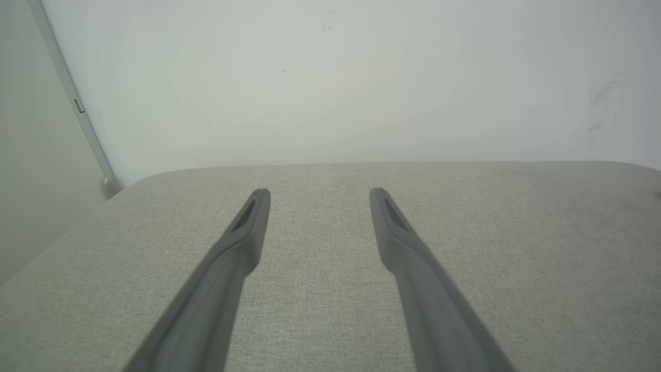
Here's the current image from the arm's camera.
[request] Could you estimate how far the point at 77,103 is from the camera? (Unit: millimetres)
[reply] 657
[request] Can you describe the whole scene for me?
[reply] Two grey gripper fingers reach out over a plain, greyish-beige surface with rounded far corners. Behind it is a pale wall with a few faint marks, and a narrow strip runs down the wall at the left. Nothing is held between the fingers.
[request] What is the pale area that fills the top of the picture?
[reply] It is a plain, pale wall with a few faint marks on it.
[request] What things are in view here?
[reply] Two grey gripper fingers, a greyish-beige surface, a pale wall and a narrow strip on the left.
